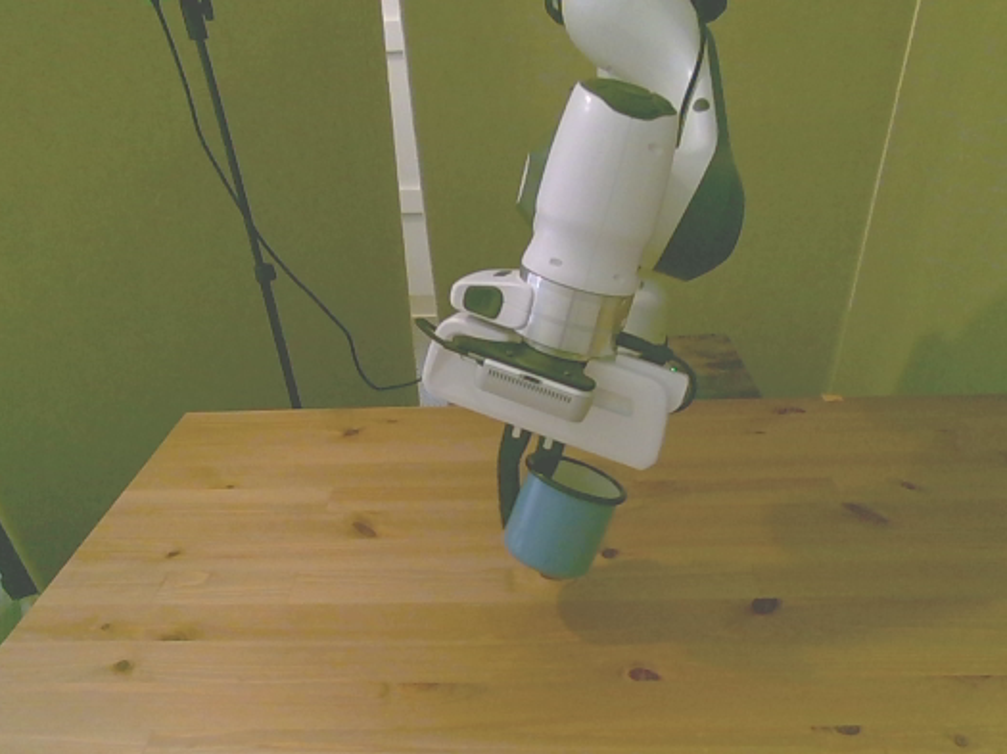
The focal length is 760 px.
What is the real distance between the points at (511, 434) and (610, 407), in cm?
8.8
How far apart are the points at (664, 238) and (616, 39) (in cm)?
22.3
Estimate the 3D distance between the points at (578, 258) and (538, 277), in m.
0.032
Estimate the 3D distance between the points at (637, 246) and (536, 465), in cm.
19.0
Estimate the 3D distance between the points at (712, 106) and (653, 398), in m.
0.269
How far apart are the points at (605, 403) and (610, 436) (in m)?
0.026
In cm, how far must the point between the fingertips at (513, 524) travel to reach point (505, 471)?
5.5
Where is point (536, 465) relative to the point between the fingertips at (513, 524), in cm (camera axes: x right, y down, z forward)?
1.9, -5.2, -3.9
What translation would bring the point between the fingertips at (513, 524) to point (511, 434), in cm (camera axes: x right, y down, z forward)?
-0.1, -7.7, -4.2
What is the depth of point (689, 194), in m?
0.578
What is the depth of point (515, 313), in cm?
54.8
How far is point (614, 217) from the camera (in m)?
0.504
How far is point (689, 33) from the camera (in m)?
0.655
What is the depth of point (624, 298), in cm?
54.3
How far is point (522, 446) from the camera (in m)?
0.614
